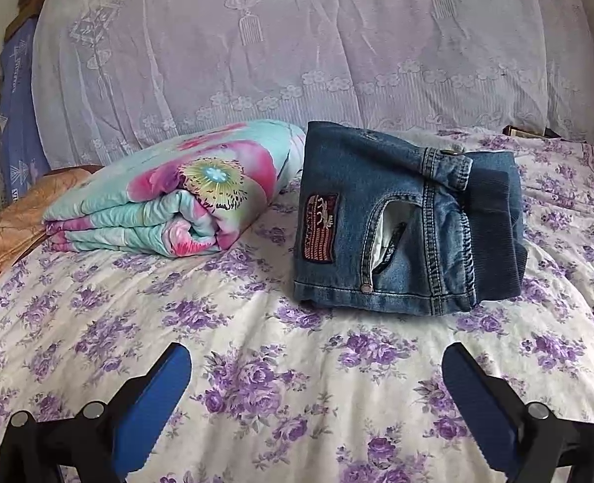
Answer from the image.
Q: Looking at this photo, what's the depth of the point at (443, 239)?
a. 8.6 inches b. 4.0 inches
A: a.
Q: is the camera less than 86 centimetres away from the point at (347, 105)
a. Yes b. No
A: a.
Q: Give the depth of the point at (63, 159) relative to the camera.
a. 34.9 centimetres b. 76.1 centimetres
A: b.
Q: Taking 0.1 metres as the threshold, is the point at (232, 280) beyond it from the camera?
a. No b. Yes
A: b.
